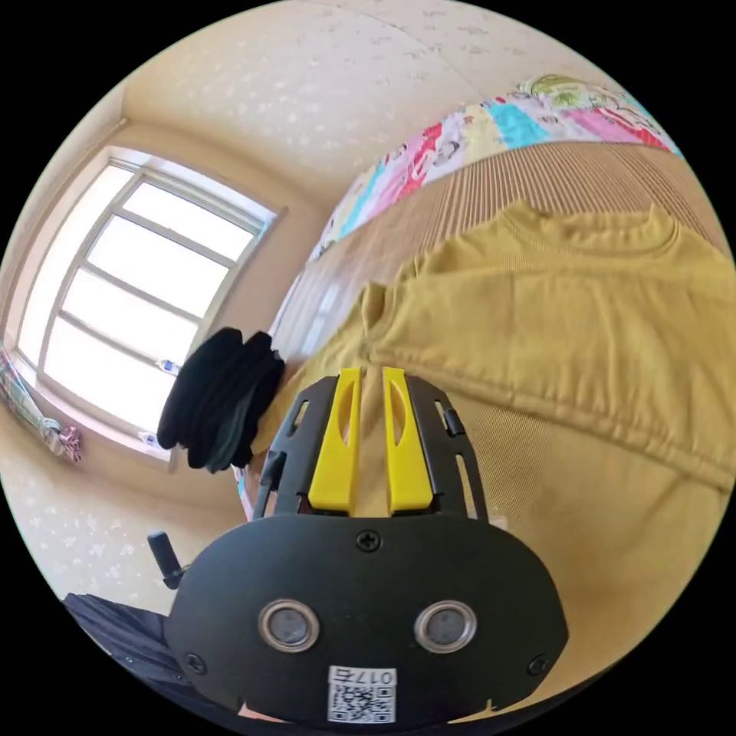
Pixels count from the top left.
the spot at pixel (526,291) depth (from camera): 17 centimeters
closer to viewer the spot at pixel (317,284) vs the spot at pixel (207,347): The spot at pixel (207,347)
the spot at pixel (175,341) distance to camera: 128 centimeters
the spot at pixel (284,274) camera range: 152 centimeters
